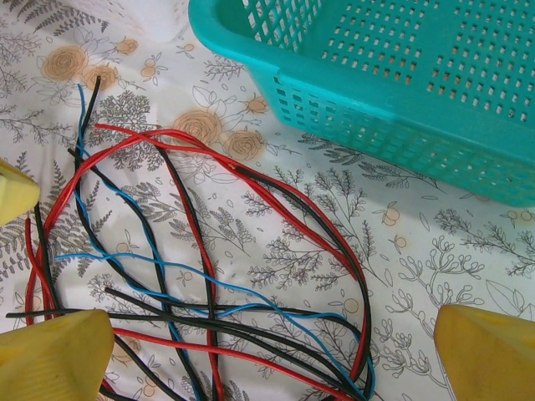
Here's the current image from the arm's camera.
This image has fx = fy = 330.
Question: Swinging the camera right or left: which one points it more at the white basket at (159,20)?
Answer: left

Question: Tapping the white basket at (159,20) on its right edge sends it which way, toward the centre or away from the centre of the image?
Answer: away from the centre

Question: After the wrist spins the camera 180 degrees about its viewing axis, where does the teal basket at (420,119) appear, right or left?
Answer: left

